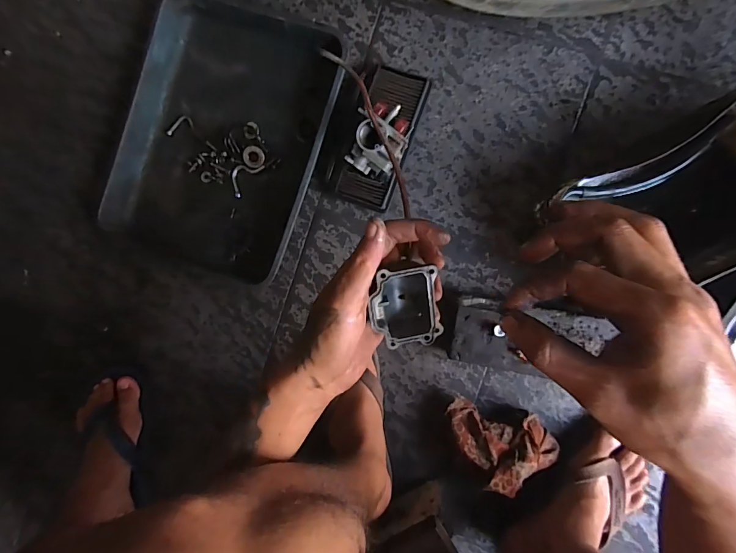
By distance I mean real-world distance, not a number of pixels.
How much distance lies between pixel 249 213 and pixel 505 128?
1.217 feet

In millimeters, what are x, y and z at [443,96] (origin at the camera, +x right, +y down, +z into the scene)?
(103, -245, 528)

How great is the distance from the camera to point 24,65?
23.05 inches

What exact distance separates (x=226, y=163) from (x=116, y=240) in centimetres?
20.6

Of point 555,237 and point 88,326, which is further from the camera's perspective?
point 88,326

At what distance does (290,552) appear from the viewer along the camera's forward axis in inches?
6.71

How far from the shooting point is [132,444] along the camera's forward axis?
548 millimetres

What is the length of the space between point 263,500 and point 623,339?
195 millimetres

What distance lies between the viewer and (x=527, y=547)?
1.496 ft

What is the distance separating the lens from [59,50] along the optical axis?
584mm

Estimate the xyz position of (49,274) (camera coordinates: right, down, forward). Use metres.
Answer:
(-0.495, -0.002, 0.603)

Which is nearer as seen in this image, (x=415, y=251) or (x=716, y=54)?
(x=415, y=251)

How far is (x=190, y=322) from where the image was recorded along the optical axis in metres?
0.574

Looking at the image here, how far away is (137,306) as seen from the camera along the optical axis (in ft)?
1.926

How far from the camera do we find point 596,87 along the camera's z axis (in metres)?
0.503

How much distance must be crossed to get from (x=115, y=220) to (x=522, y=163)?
57.0 centimetres

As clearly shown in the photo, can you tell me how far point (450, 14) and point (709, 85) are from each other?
1.116ft

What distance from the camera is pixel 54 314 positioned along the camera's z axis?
0.611 meters

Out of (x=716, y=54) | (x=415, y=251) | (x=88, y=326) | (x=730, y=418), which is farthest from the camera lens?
(x=88, y=326)

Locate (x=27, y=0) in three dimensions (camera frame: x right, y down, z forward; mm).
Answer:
(-513, -415, 584)

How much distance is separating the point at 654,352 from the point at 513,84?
45.6 centimetres

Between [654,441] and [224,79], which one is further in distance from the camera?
[224,79]

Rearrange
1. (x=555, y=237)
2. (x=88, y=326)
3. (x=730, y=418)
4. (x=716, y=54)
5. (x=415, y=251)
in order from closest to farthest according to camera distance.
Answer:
1. (x=730, y=418)
2. (x=555, y=237)
3. (x=415, y=251)
4. (x=716, y=54)
5. (x=88, y=326)
